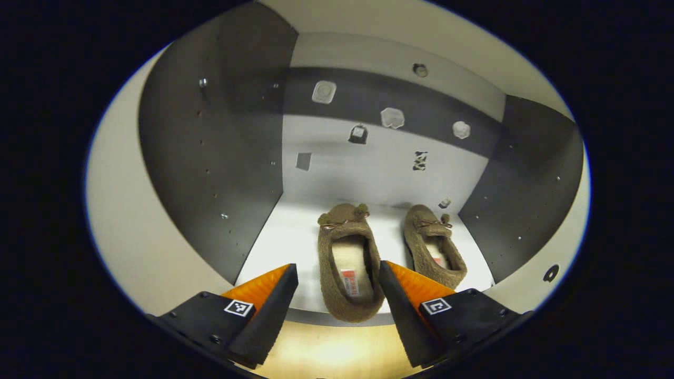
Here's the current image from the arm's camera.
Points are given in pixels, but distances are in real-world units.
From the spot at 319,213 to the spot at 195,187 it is 0.30 m.
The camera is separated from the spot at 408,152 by 0.35 m.
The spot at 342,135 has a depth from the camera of 0.34 m.
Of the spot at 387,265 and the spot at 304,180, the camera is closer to the spot at 387,265.
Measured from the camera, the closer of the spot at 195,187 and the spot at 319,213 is the spot at 195,187.
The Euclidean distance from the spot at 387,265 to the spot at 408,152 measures 0.30 m.
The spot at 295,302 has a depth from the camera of 0.20 m.
